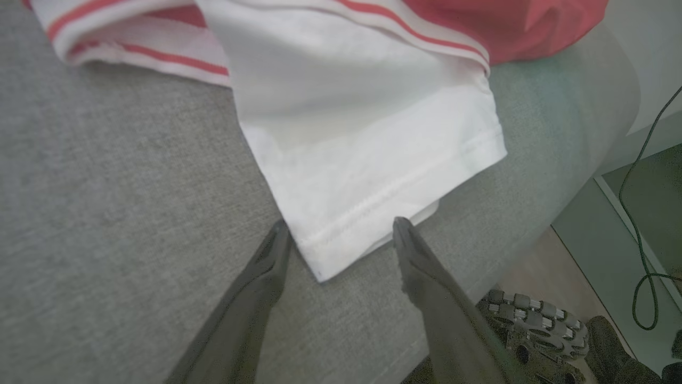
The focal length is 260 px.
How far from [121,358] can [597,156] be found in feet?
1.196

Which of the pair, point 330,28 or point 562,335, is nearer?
point 330,28

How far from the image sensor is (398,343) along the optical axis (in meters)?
0.117

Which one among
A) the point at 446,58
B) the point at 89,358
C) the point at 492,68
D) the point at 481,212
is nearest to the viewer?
the point at 89,358

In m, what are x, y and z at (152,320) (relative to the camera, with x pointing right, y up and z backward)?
(-0.057, -0.035, -0.077)

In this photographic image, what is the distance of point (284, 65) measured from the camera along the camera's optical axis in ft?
0.301

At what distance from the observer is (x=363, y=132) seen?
12.0cm

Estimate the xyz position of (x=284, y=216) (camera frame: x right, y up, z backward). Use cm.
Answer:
(-2.1, -0.5, -9.8)

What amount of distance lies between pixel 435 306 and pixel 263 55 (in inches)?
3.78

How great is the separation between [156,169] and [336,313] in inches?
3.25

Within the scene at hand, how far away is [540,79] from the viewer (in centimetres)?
20.6

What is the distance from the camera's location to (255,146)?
9.8 centimetres

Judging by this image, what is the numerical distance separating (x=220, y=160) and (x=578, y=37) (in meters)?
0.303

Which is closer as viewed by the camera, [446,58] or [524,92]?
[446,58]

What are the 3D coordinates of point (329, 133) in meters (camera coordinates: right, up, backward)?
(-0.005, 0.031, -0.113)

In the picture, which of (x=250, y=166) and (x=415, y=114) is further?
(x=415, y=114)

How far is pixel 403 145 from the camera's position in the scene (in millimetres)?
124

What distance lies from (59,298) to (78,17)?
0.267 feet

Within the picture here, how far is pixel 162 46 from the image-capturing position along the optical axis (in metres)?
0.089

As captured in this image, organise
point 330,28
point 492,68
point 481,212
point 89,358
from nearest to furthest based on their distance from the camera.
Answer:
point 89,358, point 330,28, point 481,212, point 492,68

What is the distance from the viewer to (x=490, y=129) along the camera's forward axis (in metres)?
0.135

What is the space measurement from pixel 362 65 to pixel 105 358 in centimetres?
12.9

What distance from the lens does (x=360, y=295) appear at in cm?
10.9
